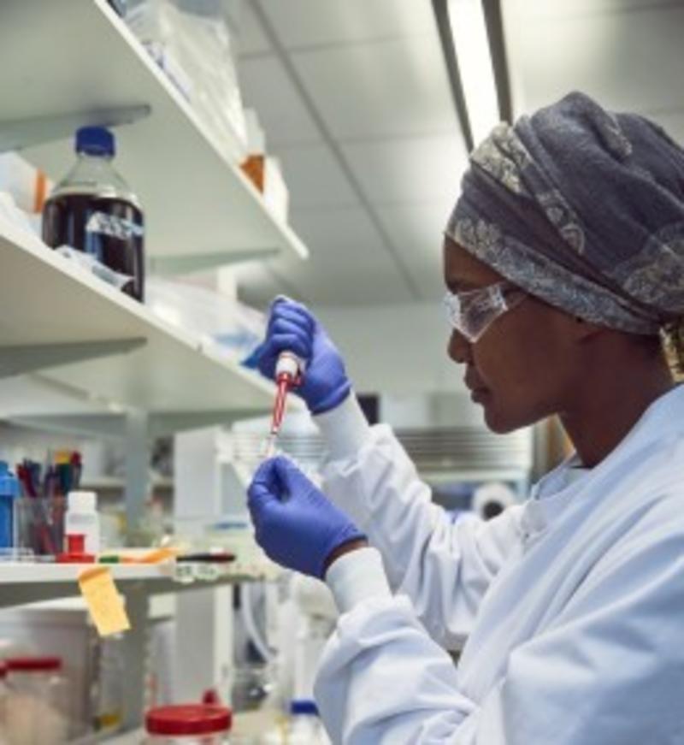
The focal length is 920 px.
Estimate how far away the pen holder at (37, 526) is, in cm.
133.7
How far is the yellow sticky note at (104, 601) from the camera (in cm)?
120.0
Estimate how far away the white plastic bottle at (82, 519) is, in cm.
128.2
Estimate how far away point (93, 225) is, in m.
1.424
